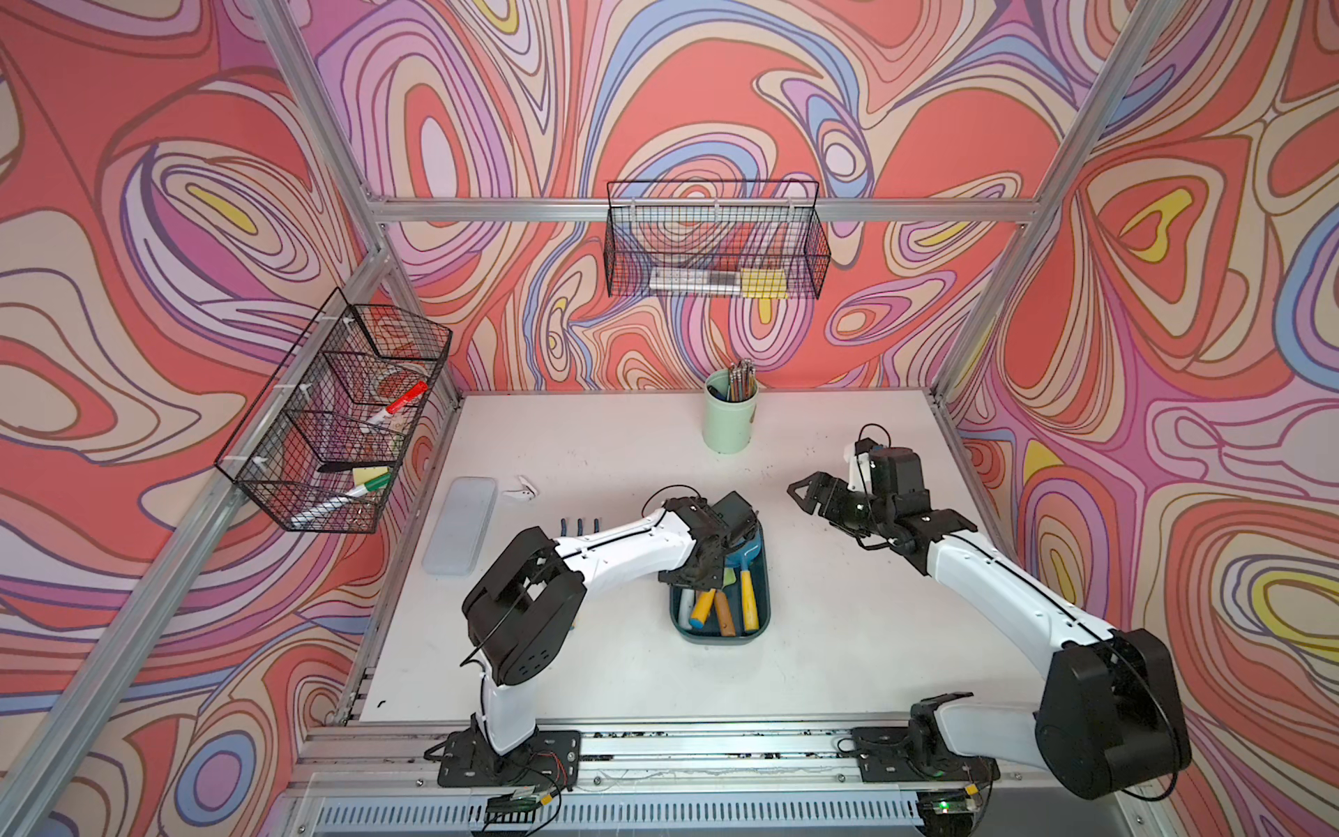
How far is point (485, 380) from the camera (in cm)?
124.6
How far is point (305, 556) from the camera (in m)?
0.785
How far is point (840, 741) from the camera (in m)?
0.752
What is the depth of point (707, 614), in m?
0.832
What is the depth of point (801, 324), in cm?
113.9
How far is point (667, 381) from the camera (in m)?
1.253
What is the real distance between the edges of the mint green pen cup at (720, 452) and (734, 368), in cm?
19.8
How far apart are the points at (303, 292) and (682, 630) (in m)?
0.789
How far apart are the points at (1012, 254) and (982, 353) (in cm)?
22.0
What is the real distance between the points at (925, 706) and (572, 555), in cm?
51.8
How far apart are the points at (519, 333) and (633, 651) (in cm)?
71.3
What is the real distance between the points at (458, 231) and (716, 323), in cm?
54.6
